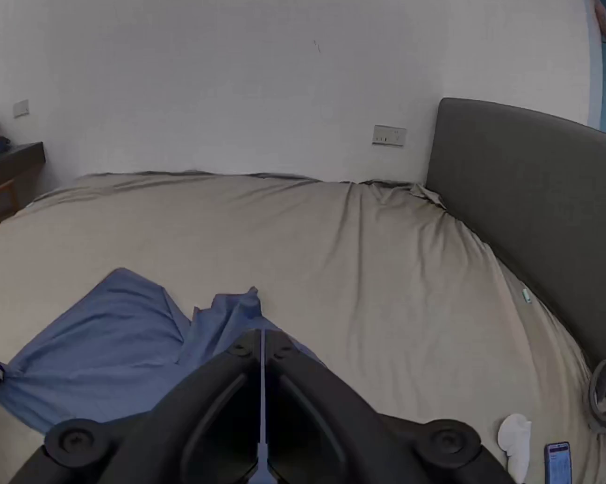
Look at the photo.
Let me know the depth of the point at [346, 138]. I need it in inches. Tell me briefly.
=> Roughly 48.2 inches from the viewpoint.
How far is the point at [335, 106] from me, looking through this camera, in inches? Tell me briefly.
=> Roughly 44.8 inches.
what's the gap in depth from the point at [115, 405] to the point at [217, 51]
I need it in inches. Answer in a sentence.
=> That's about 25.8 inches.
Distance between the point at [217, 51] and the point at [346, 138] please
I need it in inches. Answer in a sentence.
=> It comes to 29.0 inches.
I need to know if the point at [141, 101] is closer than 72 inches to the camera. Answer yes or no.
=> yes
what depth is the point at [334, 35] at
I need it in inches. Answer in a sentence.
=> Its depth is about 37.8 inches.
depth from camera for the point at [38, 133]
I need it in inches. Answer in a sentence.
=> The point at [38, 133] sits about 37.2 inches away.
